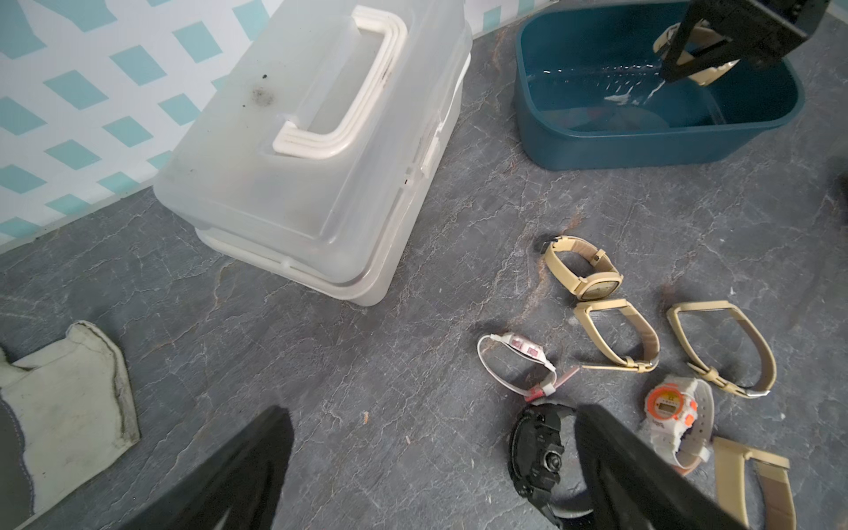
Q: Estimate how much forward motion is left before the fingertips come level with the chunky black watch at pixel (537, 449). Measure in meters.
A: I'd say 0.06 meters.
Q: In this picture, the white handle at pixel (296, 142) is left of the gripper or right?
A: For the white handle at pixel (296, 142), it's left.
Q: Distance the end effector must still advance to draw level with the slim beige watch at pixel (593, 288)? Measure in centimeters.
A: I'd say 15 centimeters.
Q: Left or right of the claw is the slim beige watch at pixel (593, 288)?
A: Right.
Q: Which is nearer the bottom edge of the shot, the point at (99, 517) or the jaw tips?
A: The point at (99, 517) is closer to the bottom edge than the jaw tips.
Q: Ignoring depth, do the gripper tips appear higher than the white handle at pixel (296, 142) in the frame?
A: No.
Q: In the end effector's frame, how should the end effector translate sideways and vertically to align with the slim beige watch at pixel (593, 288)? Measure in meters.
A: To line the gripper up with the slim beige watch at pixel (593, 288) in its own frame, it should move 0.14 meters to the right and 0.05 meters down.
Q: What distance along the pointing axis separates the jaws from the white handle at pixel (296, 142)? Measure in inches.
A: Approximately 6 inches.
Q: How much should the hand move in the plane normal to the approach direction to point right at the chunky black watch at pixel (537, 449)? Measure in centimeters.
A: Move 7 centimeters to the right and 10 centimeters down.
